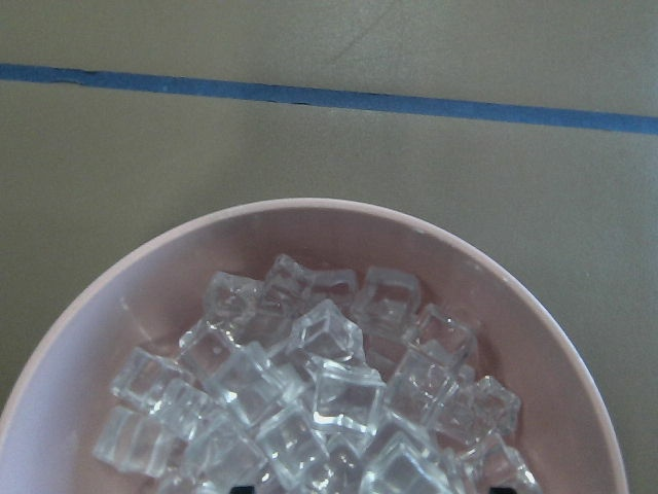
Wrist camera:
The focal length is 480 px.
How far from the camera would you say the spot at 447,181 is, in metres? ~0.260 m.
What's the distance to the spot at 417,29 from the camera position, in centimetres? ~27.3 cm.
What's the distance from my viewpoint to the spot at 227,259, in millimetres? ~193 mm.
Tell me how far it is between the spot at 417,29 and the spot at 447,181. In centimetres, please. ~9.1 cm.
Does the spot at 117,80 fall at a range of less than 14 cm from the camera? No.
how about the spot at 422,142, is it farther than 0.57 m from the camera No.
